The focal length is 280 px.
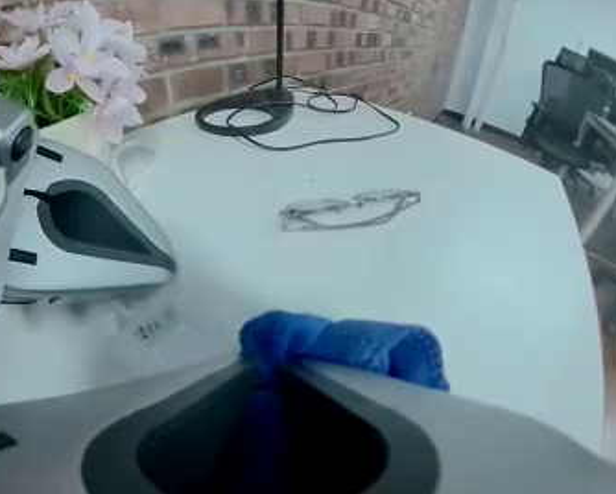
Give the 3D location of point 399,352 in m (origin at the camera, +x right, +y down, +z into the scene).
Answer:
(0.036, 0.042, 0.106)

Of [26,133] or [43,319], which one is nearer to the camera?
[26,133]

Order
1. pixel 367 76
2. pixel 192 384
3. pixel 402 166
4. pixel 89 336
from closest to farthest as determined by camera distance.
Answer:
pixel 192 384, pixel 89 336, pixel 402 166, pixel 367 76

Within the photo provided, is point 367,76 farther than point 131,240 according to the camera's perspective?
Yes

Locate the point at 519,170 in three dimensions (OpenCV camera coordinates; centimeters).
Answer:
(35.3, -11.6, 40.0)

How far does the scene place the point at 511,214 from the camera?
29.9cm

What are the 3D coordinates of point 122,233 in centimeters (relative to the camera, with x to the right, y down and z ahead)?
(-11.2, -0.6, 14.6)

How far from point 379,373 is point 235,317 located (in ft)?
0.331

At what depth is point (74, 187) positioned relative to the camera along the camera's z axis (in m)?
0.119

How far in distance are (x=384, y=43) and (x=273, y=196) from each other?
1065 millimetres

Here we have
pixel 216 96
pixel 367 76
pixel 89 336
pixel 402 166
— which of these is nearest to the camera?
pixel 89 336

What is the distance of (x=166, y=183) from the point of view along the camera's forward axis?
26.3 cm

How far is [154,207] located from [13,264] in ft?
0.517

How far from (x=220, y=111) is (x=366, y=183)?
0.276m

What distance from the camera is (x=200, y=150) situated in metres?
0.319

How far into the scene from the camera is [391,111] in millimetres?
521

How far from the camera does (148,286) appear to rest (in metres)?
0.155

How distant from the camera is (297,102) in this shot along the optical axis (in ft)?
1.616

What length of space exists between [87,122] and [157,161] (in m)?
0.098

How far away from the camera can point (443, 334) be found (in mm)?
181

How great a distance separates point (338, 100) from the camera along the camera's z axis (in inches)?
21.08

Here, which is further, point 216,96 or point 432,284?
point 216,96

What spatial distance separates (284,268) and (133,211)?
0.113 metres
